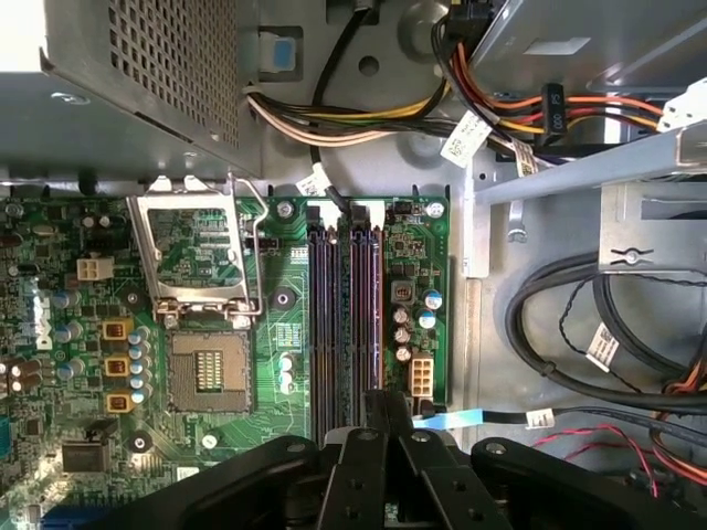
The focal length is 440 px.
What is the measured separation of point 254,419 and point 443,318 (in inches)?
4.27

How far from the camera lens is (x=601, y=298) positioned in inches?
7.87

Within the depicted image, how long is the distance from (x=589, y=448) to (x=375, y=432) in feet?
0.59

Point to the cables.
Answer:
[333, 116]

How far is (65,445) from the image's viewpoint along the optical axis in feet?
0.73

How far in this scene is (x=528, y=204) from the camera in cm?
22.6

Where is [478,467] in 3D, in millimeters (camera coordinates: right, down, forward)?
(30, 47, 103)

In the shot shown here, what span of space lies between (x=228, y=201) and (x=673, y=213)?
179 mm

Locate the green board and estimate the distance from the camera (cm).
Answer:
[282,299], 21.6 cm

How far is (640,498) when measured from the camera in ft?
0.28

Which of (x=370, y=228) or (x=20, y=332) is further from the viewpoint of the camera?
(x=20, y=332)

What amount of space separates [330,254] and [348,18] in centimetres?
11.7

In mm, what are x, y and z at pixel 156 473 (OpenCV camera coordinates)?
(-103, 106, 225)

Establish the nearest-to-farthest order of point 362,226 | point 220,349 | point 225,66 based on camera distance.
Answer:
point 225,66 → point 362,226 → point 220,349

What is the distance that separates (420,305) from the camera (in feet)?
0.70

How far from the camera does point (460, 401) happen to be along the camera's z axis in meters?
0.23

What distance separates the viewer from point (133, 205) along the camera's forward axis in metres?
0.19

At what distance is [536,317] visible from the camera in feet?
0.76

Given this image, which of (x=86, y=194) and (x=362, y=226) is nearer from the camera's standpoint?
(x=362, y=226)
